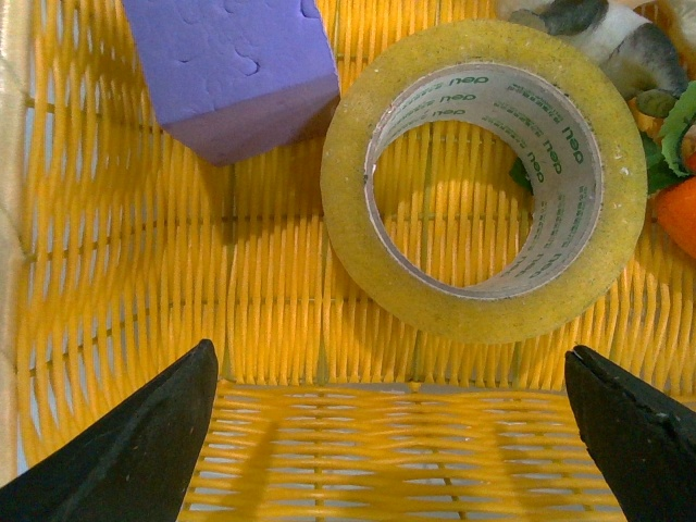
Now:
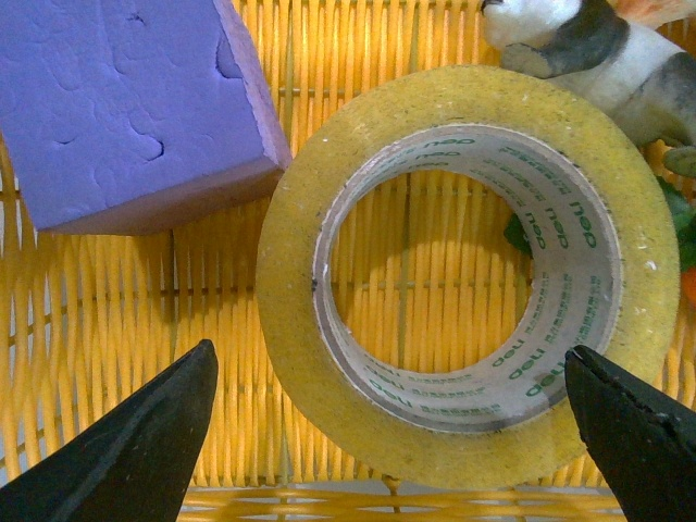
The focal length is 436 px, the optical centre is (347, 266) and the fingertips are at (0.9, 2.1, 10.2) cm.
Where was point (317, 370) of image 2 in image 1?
[367, 244]
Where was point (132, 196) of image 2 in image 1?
[234, 101]
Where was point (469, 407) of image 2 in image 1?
[483, 290]
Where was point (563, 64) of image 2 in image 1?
[557, 26]
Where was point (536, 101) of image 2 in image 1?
[536, 46]
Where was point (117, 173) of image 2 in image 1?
[223, 84]
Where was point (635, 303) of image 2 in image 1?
[613, 200]
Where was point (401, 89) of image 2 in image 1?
[434, 35]
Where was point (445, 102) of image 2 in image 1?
[467, 45]
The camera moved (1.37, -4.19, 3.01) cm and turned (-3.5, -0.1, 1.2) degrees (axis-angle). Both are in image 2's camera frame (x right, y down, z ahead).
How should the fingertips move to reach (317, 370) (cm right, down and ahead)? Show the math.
Same point in image 1: (367, 244)
Lens distortion: small
With the camera's turn undone = (367, 244) rotated by (3.5, 0.1, -1.2) degrees = (367, 217)
Shift in y = 217 − 370 = -153 px
Pixels from centre = 217 − 266 = -49 px
Depth = (focal length × move down − pixels from centre × move ahead) ÷ shift = (436 × (-4.19) − (-49) × 3.01) ÷ (-153) = (-1826.84 − (-147.49)) ÷ (-153) = -1679.35 ÷ (-153) = 11.0 cm
Right of the camera = (x − centre x) × depth ÷ focal length = (317 − 347) × 11.0 ÷ 436 = -0.8 cm
Down from the camera = (y − centre y) × depth ÷ focal length = (370 − 266) × 11.0 ÷ 436 = 2.6 cm
Offset = (right, down, depth) − fingertips = (-0.8, 2.6, 11.0) − (0.9, 2.1, 10.2) = (-1.7, 0.5, 0.8) cm
If I closed now, would that point be between the fingertips? yes
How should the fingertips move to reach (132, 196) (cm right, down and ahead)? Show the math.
Same point in image 1: (234, 101)
Lens distortion: small
With the camera's turn undone = (234, 101) rotated by (3.5, 0.1, -1.2) degrees = (228, 72)
Shift in y = 72 − 196 = -124 px
Pixels from centre = 72 − 266 = -194 px
Depth = (focal length × move down − pixels from centre × move ahead) ÷ shift = (436 × (-4.19) − (-194) × 3.01) ÷ (-124) = (-1826.84 − (-583.94)) ÷ (-124) = -1242.9 ÷ (-124) = 10.0 cm
Right of the camera = (x − centre x) × depth ÷ focal length = (132 − 347) × 10.0 ÷ 436 = -4.9 cm
Down from the camera = (y − centre y) × depth ÷ focal length = (196 − 266) × 10.0 ÷ 436 = -1.6 cm
Offset = (right, down, depth) − fingertips = (-4.9, -1.6, 10.0) − (0.9, 2.1, 10.2) = (-5.8, -3.7, -0.2) cm
If I closed now, would that point be between the fingertips? no
